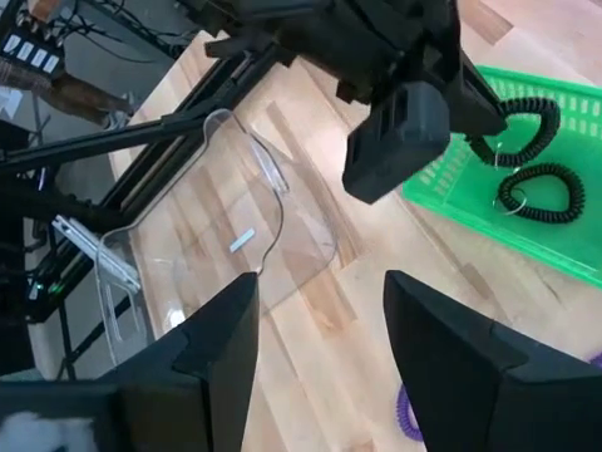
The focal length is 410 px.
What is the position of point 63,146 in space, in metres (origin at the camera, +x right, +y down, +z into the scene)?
(-0.295, -0.099, 0.494)

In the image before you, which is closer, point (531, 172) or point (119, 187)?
point (531, 172)

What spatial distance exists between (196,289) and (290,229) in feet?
0.523

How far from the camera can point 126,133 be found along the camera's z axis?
20.32 inches

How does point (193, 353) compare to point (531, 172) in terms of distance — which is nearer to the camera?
point (193, 353)

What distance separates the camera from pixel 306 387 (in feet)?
1.311

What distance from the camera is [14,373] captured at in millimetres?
2236

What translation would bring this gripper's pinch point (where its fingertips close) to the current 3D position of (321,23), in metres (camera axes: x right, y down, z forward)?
(0.002, -0.115, 0.086)

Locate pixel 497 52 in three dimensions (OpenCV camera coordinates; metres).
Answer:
(0.173, -0.153, 0.362)

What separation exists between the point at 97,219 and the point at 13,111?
12.250 feet

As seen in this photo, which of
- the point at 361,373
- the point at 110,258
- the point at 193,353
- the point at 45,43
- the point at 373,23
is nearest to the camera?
the point at 193,353

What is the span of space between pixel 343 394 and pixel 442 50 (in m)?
0.297

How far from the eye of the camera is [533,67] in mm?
341

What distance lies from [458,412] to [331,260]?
1.125 ft

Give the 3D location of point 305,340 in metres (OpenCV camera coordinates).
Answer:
(0.004, 0.115, 0.412)

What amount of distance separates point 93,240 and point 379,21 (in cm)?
52.2

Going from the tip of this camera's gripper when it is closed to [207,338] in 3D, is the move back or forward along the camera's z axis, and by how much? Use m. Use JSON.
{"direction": "back", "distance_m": 0.040}

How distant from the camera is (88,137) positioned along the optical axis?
0.503 metres

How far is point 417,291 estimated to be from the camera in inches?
3.62

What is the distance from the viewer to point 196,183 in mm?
568

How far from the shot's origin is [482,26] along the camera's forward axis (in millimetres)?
374

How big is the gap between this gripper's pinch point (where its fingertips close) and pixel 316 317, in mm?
309

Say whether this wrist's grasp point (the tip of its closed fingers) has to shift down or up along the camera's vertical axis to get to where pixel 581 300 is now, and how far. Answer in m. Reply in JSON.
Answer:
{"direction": "down", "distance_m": 0.034}

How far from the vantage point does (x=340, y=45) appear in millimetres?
204

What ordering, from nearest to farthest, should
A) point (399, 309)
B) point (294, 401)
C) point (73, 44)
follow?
point (399, 309) < point (294, 401) < point (73, 44)

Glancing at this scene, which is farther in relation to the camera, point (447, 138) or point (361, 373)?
point (361, 373)

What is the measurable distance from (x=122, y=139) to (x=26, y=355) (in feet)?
8.005
